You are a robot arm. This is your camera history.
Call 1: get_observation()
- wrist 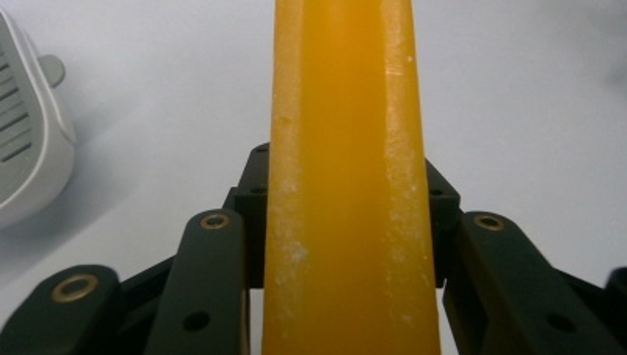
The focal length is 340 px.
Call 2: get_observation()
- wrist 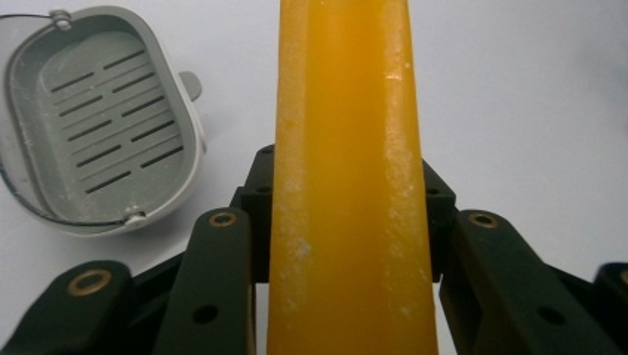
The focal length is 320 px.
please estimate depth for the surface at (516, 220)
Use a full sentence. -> The camera is separated from the surface at (516, 220) by 10 inches.
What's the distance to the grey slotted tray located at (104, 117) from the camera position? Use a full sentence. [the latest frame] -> The estimated depth of the grey slotted tray located at (104, 117) from the camera is 7 inches.
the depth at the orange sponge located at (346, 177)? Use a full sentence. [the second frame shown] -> From where the picture was taken, the orange sponge located at (346, 177) is about 3 inches away.
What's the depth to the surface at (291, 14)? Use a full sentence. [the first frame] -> The distance between the lens and the surface at (291, 14) is 3 inches.
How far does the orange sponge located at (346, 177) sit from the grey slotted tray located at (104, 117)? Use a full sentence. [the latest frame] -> distance from the grey slotted tray located at (104, 117) to the orange sponge located at (346, 177) is roughly 6 inches
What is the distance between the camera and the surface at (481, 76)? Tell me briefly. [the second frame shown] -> The depth of the surface at (481, 76) is 12 inches.
